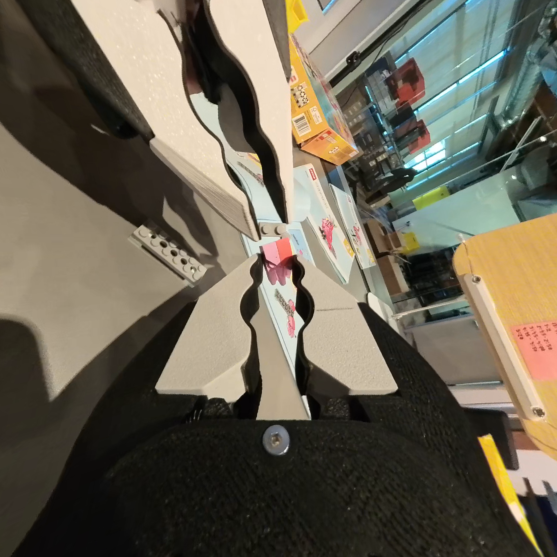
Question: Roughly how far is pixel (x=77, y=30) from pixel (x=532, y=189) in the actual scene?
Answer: 7414mm

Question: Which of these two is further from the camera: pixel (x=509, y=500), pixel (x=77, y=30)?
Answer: pixel (x=509, y=500)

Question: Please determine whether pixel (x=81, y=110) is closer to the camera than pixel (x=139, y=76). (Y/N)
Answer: N

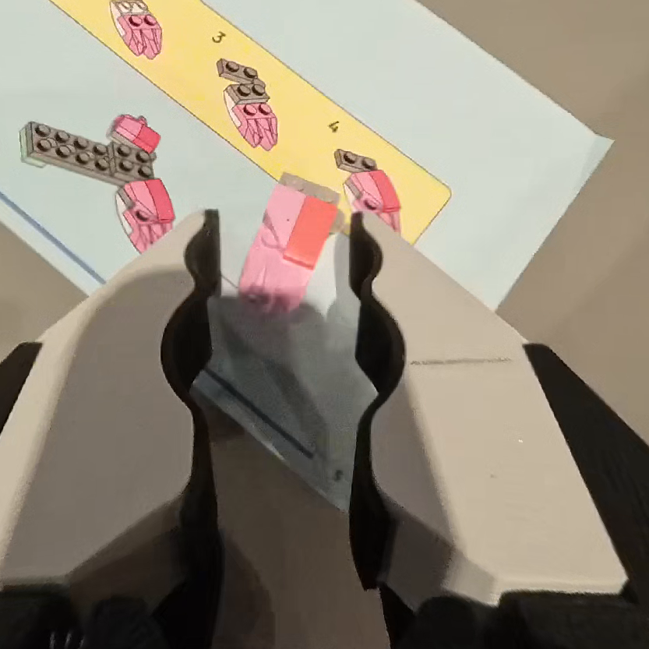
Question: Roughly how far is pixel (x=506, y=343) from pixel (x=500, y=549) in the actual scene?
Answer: 36mm

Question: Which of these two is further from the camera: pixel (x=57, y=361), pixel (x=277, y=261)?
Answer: pixel (x=277, y=261)

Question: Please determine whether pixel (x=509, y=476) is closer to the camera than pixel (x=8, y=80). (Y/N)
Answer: Y

